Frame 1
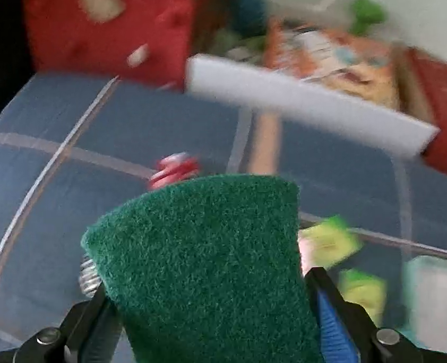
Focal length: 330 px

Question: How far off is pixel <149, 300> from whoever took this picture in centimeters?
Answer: 9.2

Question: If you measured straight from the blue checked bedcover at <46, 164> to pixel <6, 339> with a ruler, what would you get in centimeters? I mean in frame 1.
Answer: 20.2

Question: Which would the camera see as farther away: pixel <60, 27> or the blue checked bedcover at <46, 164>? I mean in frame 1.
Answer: pixel <60, 27>

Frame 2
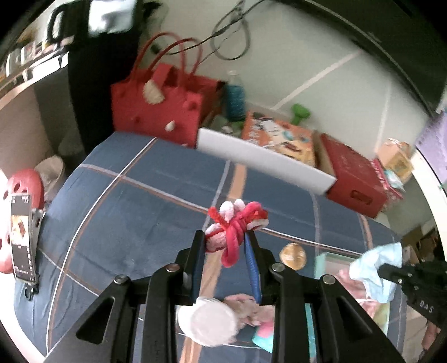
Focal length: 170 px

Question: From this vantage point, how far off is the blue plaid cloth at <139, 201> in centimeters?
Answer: 28.7

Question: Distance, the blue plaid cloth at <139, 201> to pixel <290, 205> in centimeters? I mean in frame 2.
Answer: 32.0

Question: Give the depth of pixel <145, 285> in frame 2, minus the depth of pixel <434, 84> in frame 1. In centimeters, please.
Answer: -47.0

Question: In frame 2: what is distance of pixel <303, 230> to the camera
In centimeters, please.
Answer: 33.8

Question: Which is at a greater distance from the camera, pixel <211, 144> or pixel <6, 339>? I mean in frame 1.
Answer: pixel <211, 144>

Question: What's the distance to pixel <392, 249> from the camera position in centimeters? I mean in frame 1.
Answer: 35.0

